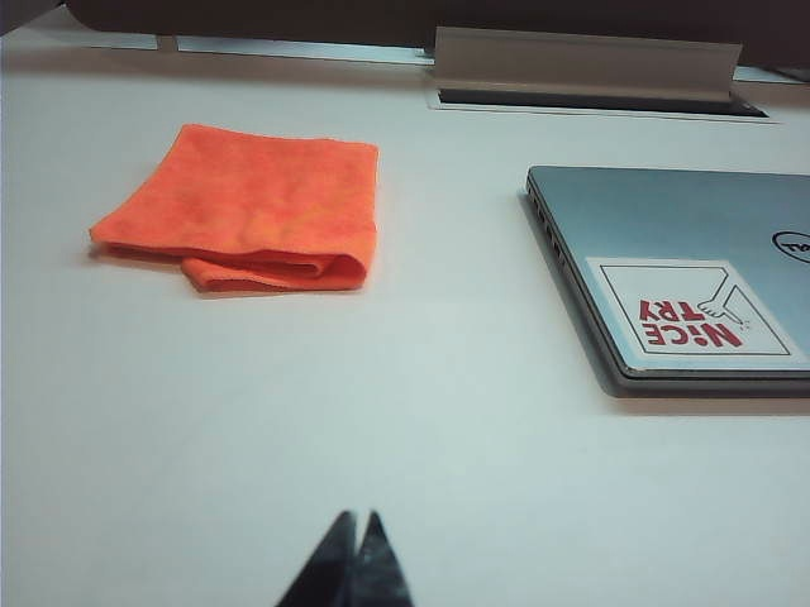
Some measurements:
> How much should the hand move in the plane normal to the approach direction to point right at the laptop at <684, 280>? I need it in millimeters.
164 right, 72 down
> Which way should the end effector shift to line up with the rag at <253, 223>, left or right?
left
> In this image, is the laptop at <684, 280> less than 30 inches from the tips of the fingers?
Yes.
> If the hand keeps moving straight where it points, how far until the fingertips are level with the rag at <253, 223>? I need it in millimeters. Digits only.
282
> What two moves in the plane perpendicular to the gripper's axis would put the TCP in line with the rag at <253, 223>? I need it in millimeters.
97 left, 53 down
